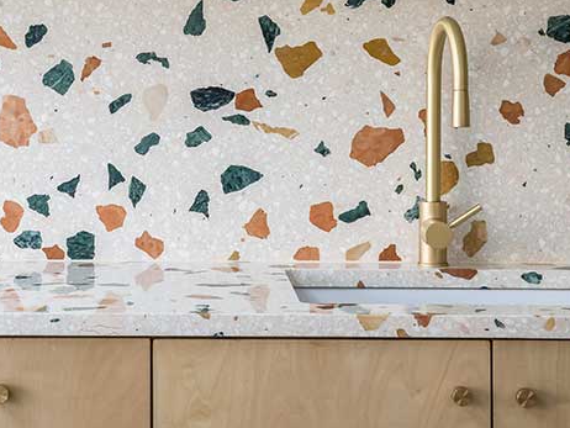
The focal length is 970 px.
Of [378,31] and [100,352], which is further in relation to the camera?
[378,31]

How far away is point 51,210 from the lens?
1.83 meters

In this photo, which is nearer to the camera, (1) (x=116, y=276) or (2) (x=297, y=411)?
(2) (x=297, y=411)

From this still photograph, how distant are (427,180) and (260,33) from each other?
41 cm

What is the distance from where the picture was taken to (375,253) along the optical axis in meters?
1.83

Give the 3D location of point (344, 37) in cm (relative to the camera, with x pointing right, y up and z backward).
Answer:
(11, 33, -179)

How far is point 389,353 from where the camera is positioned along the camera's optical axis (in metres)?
1.24

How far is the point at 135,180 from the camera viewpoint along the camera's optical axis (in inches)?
71.9

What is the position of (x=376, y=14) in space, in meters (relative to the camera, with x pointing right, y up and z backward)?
(0.17, 0.37, -1.79)

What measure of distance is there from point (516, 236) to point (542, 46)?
0.36 m

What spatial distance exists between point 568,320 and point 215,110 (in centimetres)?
83

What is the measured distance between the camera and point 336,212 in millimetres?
1824

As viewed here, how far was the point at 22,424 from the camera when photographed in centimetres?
127

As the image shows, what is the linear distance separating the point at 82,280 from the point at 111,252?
25 cm

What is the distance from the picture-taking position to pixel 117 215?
1832 mm

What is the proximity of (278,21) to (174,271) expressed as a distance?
0.50 m

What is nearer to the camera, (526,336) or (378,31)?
(526,336)

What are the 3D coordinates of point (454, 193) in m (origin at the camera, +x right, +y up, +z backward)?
(0.32, 0.04, -1.81)

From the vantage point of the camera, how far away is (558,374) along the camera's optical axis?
1.23 m

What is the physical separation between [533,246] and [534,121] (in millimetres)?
233

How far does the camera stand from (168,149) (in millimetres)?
1819
